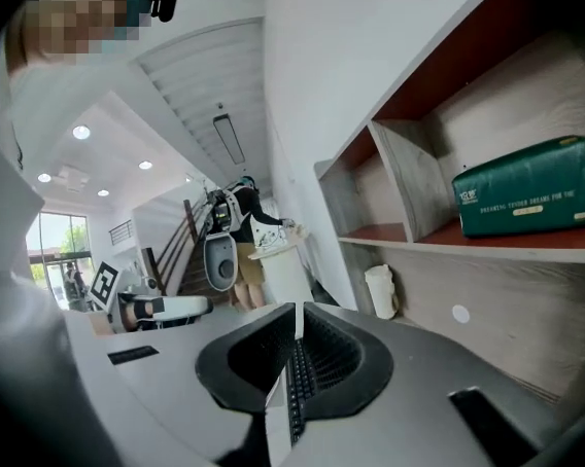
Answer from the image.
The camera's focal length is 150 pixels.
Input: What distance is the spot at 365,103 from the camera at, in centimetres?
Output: 32.5
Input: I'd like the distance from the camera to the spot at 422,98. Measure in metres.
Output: 0.139
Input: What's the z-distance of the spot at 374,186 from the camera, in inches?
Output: 16.6
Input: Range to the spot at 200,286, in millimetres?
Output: 2581
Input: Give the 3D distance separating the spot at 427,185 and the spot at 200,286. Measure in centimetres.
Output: 321.8
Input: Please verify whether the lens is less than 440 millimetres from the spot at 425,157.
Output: Yep
